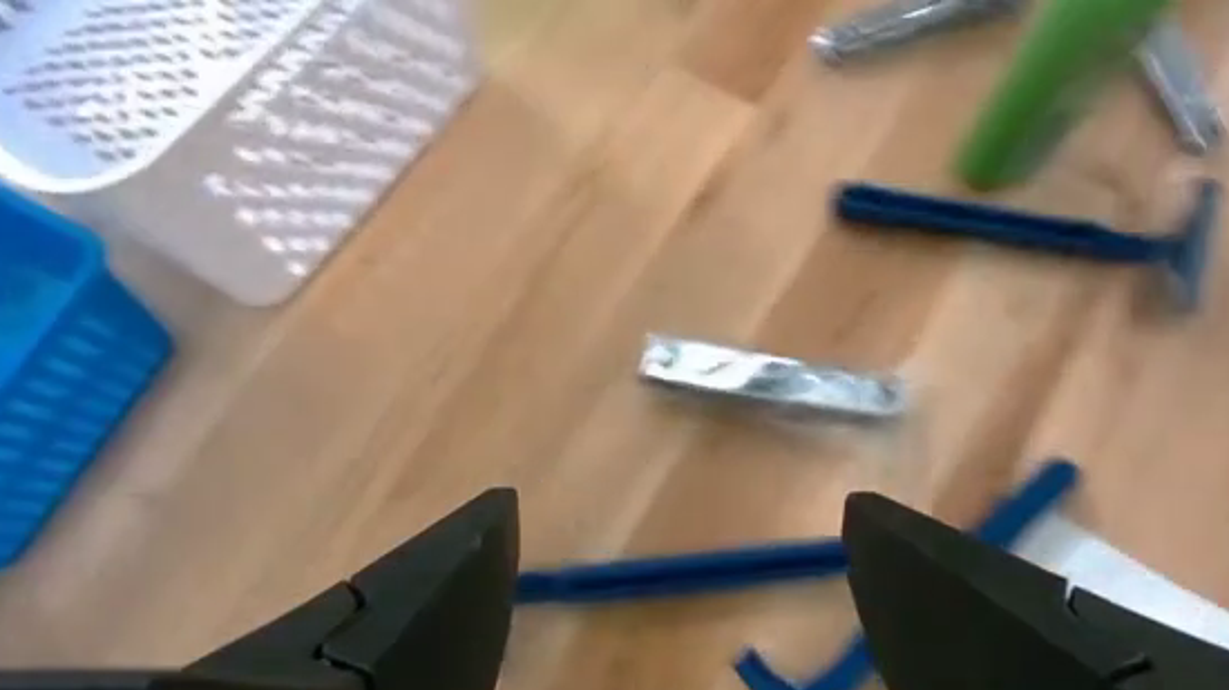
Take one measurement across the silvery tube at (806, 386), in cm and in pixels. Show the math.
Real size ≈ 8.1 cm
Opposite edges: (641, 355), (902, 404)
Size in pixels = √((902 - 641)² + (404 - 355)²) = 266 px
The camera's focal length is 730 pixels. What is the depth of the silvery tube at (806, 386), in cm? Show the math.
Distance = focal length · real size / size in pixels = 730 · 8.1 / 266 = 22.2 cm
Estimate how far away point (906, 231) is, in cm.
24.4
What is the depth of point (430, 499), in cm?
22.5
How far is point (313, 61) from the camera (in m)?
0.189
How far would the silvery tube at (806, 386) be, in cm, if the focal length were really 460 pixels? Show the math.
Distance = focal length · real size / size in pixels = 460 · 8.1 / 266 = 14.0 cm
